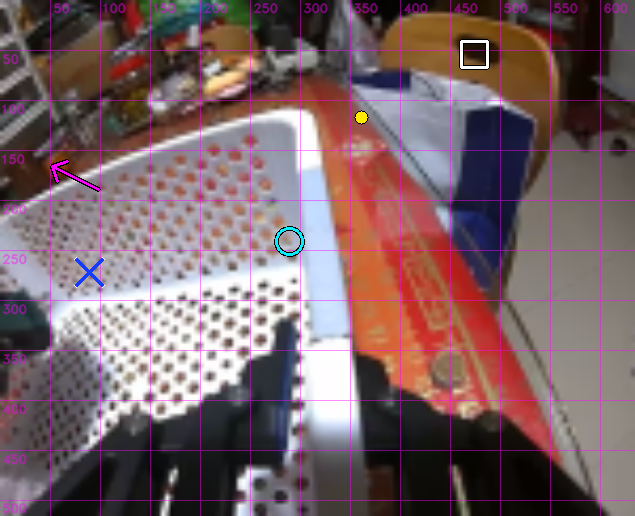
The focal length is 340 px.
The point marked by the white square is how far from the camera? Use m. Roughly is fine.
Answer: Approx. 0.50 meters.
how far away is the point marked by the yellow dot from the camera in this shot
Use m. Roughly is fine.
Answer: Approx. 0.43 meters.
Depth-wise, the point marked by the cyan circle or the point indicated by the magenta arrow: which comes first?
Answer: The point marked by the cyan circle.
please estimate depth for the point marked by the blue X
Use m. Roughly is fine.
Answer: Approx. 0.24 meters.
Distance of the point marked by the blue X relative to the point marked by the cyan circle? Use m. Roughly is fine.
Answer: Approx. 0.18 meters.
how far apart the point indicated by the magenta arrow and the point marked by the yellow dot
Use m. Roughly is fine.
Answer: Approx. 0.64 meters.
